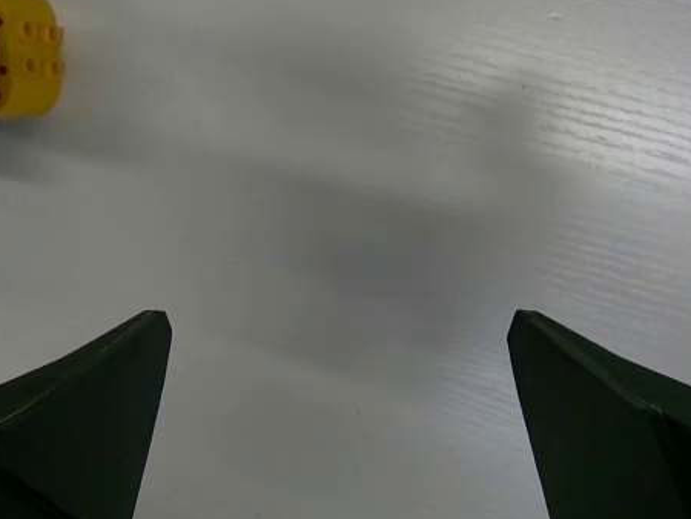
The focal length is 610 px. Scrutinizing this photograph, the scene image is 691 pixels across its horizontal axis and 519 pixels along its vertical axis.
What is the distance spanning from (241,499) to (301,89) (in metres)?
0.212

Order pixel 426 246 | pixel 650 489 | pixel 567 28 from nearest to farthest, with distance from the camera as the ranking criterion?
1. pixel 650 489
2. pixel 567 28
3. pixel 426 246

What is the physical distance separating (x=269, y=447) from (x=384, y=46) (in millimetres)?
202

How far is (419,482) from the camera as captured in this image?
0.959ft

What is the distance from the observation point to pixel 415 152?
0.259 m

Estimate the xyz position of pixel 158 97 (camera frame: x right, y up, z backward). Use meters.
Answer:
(-0.089, 0.077, -0.284)

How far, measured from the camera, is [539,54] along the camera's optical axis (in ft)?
0.782

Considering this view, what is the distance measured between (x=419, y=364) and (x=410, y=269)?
45 millimetres

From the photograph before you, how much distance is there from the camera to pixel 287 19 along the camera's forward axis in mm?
261

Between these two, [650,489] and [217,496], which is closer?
[650,489]

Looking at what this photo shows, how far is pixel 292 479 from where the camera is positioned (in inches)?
12.22

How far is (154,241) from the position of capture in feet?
0.989

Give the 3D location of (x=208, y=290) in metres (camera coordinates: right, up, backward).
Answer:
(-0.068, -0.015, -0.299)

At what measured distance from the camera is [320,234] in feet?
0.912

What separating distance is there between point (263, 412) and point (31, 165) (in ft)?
0.573

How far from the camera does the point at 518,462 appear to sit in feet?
0.910

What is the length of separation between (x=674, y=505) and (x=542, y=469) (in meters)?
0.052

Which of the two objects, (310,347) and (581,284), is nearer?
(581,284)

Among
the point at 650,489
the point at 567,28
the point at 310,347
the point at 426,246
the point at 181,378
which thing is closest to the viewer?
the point at 650,489

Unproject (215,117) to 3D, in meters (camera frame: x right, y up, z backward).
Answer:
(-0.060, 0.066, -0.279)

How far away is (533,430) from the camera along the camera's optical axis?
0.132m

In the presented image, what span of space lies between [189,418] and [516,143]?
0.213m
